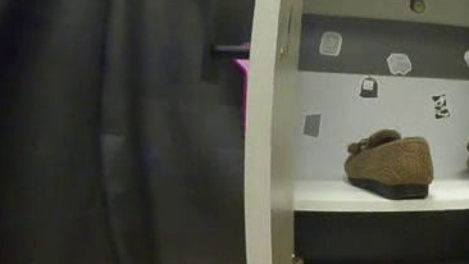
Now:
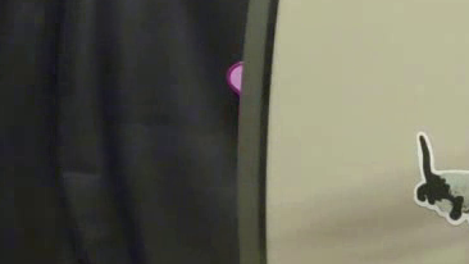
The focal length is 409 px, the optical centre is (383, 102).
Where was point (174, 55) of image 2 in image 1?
[191, 43]
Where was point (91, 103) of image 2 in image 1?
[121, 79]
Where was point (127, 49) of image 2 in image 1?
[152, 38]
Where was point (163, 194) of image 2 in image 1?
[176, 157]
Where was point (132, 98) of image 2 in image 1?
[155, 77]
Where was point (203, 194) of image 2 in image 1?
[210, 157]
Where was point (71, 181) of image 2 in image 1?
[100, 142]
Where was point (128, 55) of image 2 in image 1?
[153, 43]
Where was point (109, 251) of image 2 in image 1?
[126, 209]
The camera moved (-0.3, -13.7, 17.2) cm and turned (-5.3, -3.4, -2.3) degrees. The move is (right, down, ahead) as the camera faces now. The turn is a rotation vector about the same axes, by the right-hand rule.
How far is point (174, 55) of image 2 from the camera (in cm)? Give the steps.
In image 1: (191, 43)
Lens distortion: too large to triangulate
Depth ≈ 59.4 cm
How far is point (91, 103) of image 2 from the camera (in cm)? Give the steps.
In image 1: (121, 79)
Lens distortion: too large to triangulate
Depth ≈ 53.6 cm
